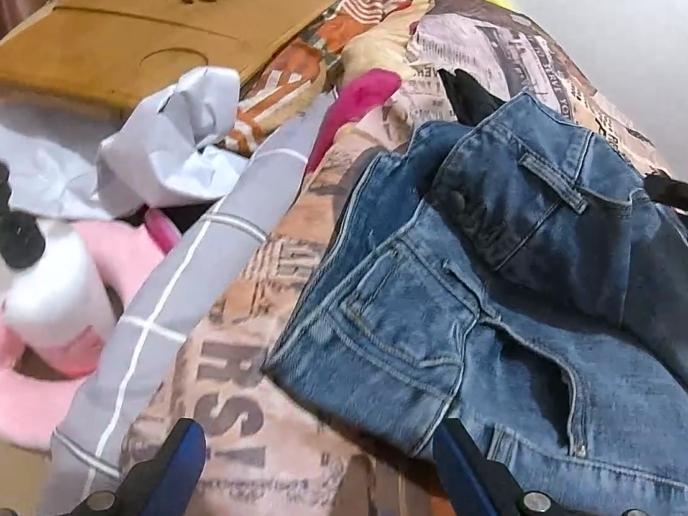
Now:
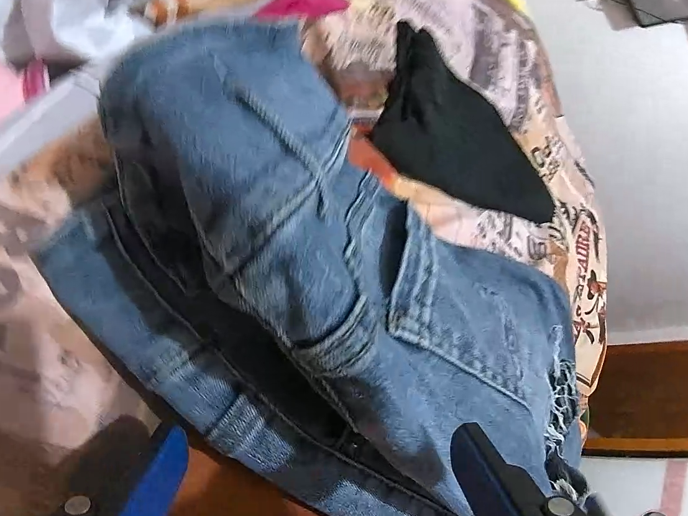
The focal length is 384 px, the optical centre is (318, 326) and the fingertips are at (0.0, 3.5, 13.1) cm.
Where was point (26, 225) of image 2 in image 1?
[246, 354]
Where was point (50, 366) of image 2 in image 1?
[313, 471]
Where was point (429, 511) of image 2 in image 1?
[650, 483]
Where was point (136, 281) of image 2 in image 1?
[371, 368]
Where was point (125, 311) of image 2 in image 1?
[372, 395]
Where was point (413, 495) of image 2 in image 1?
[636, 474]
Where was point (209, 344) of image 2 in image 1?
[455, 401]
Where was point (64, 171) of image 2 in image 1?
[261, 298]
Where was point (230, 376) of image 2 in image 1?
[480, 422]
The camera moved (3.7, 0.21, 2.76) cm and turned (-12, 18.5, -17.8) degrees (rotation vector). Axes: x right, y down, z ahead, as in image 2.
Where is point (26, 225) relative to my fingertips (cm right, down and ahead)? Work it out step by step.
Same point in image 1: (246, 354)
Lens distortion: too large to triangulate
Estimated depth ≈ 11.3 cm
Right of the camera ≈ -11.4 cm
Down from the camera ≈ -3.9 cm
Offset = (right, down, depth) - fingertips = (-11.4, -3.9, 11.3) - (0.0, 3.5, 13.1) = (-11.4, -7.4, -1.8) cm
Between the fingers? no
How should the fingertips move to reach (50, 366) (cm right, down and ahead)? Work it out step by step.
Same point in image 1: (313, 471)
Lens distortion: too large to triangulate
Estimated depth ≈ 11.4 cm
Right of the camera ≈ -9.8 cm
Down from the camera ≈ 1.5 cm
Offset = (right, down, depth) - fingertips = (-9.8, 1.5, 11.4) - (0.0, 3.5, 13.1) = (-9.8, -2.0, -1.7) cm
Between the fingers? no
